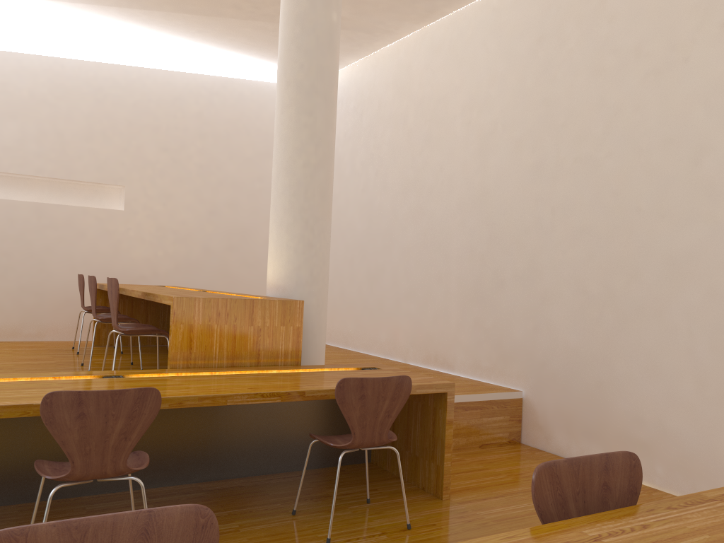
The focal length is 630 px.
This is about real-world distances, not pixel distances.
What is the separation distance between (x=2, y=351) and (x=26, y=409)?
3589 millimetres

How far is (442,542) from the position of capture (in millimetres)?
2701

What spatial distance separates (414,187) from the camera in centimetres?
590

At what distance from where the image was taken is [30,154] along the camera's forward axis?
621 centimetres

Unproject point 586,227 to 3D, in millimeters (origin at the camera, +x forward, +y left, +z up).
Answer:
(4135, -1481, 291)

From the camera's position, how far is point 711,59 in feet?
11.3

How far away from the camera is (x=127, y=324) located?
3.98m

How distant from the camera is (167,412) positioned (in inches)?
128

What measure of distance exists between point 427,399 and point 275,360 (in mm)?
896

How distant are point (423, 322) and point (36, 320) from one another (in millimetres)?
3838

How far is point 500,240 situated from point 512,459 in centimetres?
165

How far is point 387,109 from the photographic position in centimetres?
639

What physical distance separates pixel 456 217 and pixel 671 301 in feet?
6.86

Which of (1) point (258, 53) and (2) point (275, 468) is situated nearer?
(2) point (275, 468)

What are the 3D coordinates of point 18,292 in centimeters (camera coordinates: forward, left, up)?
(616, 337, -20)

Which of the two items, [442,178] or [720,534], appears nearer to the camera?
[720,534]

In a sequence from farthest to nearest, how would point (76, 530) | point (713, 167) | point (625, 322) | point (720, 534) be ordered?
point (625, 322) > point (713, 167) > point (720, 534) > point (76, 530)

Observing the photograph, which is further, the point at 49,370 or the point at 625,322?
the point at 49,370

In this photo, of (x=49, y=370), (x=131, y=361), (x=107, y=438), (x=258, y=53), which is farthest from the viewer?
(x=258, y=53)

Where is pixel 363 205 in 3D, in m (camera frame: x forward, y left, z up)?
(6.71, -0.02, 0.71)

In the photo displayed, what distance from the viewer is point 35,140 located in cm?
623

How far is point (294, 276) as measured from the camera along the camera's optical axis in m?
4.16

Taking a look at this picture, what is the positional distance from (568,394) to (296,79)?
9.12ft
